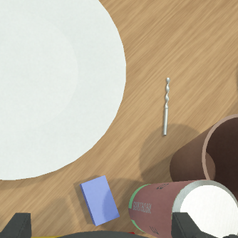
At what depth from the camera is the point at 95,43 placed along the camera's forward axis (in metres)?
0.360

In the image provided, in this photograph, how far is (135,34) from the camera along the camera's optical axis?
389mm

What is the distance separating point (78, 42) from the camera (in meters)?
0.363

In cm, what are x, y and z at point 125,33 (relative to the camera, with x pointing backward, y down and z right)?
(-38.6, -10.4, 0.8)

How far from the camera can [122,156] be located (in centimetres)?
35.0

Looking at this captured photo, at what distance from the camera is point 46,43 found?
1.170 ft

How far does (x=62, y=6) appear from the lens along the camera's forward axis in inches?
14.31

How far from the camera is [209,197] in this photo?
21.9 cm

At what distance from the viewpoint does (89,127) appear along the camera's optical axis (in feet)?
1.088

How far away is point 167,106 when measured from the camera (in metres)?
0.372

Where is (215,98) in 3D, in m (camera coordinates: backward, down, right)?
(-0.392, -0.025, 0.119)
